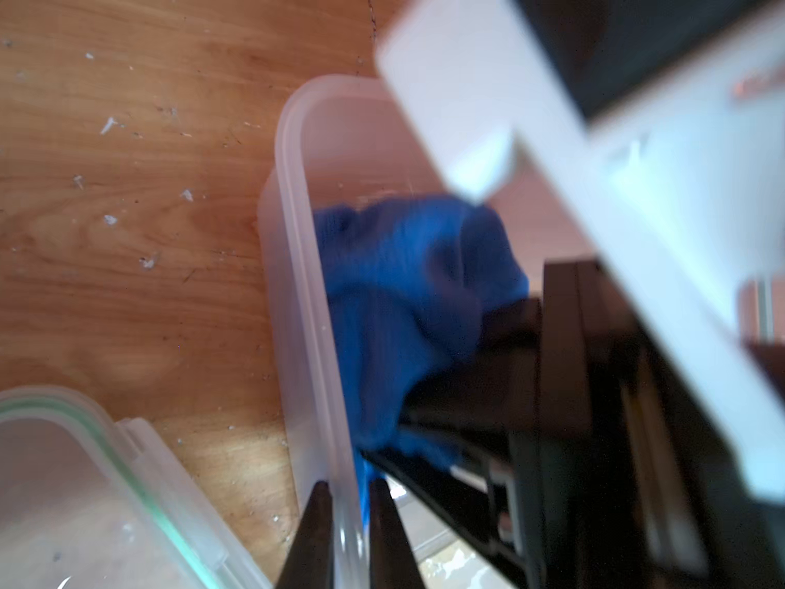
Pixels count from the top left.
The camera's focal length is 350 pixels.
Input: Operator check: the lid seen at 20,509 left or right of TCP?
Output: left
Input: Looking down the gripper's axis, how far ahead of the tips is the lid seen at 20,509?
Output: 5 mm
